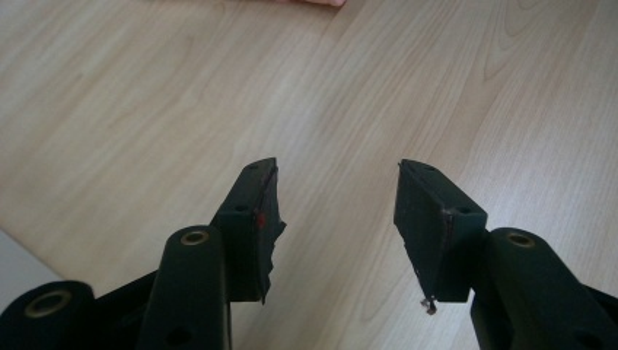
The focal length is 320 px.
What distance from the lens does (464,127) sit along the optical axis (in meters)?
0.22

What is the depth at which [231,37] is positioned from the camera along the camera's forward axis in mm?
260

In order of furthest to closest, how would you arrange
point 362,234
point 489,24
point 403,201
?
1. point 489,24
2. point 362,234
3. point 403,201

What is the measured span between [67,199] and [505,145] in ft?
0.99

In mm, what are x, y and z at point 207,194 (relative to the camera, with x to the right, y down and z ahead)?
(-68, 13, 213)

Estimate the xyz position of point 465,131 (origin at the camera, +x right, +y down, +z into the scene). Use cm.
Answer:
(10.6, -2.9, 21.4)

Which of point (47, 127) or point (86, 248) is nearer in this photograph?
point (86, 248)

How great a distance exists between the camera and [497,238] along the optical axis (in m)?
0.07

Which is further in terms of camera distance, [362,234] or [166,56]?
[166,56]

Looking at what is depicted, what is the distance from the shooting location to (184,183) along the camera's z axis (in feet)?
0.71

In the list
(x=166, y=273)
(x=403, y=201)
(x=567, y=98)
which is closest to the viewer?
(x=166, y=273)

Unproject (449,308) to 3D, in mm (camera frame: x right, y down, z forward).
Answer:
(80, 75, 178)

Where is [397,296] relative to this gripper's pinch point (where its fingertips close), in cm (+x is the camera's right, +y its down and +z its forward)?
(4.1, 6.3, 6.9)

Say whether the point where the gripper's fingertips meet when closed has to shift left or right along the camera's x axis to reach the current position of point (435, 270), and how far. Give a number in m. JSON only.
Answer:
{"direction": "right", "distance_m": 0.022}

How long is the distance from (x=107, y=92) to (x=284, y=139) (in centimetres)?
15.3

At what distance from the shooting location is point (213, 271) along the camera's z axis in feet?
0.20

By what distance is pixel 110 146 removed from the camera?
9.18 inches

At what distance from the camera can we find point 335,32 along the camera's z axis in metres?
0.25

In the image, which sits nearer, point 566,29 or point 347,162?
point 347,162

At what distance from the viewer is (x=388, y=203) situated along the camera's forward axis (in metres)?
0.20

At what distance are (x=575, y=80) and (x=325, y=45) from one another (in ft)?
0.59

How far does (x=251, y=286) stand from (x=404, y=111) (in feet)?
0.59

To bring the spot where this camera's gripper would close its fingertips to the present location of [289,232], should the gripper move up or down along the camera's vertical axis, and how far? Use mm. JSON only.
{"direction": "down", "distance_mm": 29}

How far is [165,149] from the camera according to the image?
0.23 metres

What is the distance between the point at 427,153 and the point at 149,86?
0.711 feet

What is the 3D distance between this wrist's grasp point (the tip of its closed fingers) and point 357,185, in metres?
0.10

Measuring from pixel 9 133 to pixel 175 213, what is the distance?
0.16 metres
